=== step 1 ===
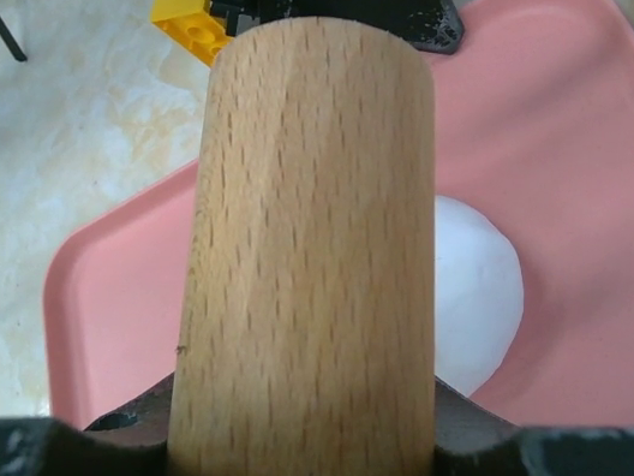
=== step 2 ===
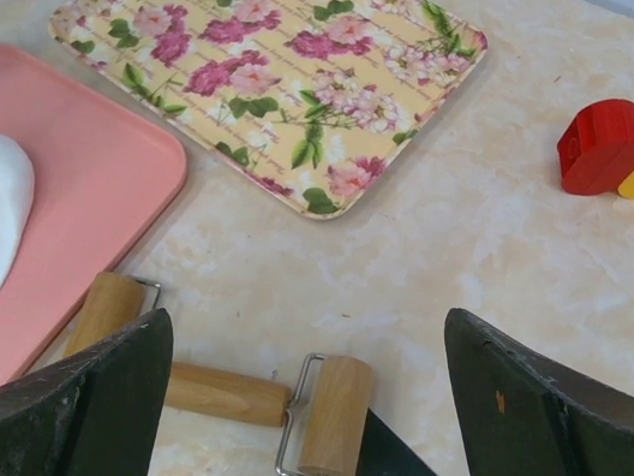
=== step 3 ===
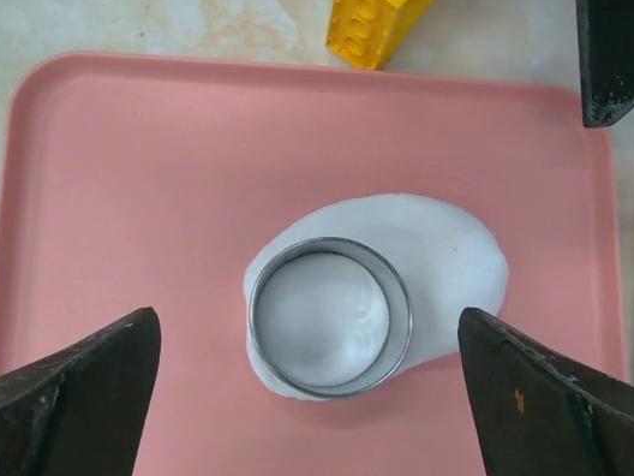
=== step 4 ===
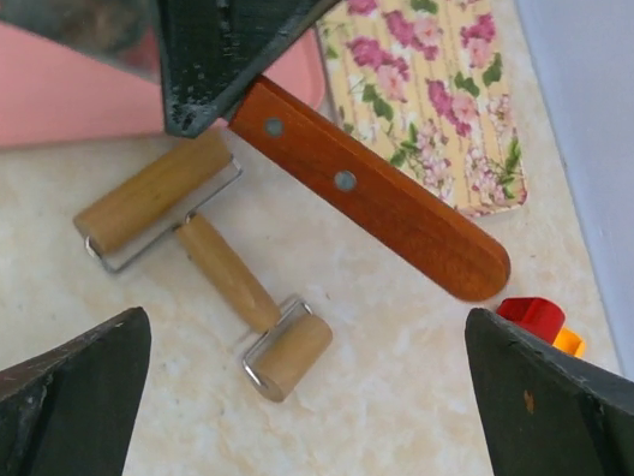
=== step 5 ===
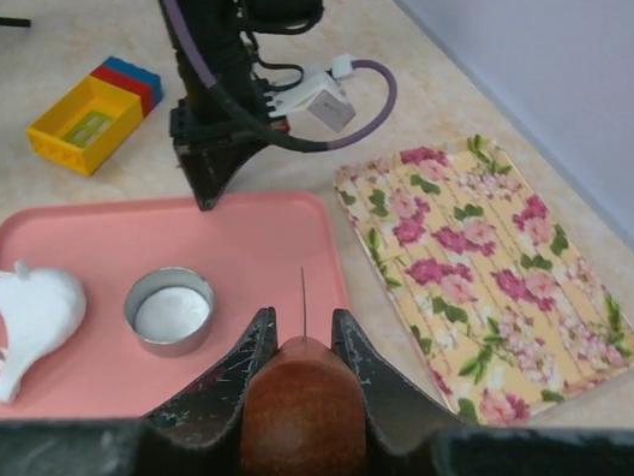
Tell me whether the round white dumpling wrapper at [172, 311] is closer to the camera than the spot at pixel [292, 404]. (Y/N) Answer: N.
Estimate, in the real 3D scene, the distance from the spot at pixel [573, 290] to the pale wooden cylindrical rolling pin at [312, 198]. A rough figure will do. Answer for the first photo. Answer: 15 cm.
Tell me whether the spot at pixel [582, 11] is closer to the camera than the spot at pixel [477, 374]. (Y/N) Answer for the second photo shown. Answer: N.
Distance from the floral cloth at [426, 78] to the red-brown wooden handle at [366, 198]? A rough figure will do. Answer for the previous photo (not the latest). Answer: 34 cm.
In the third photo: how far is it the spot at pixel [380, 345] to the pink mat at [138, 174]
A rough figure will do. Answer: 15 cm.
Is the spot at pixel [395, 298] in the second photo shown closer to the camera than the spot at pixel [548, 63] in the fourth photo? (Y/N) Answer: Y.
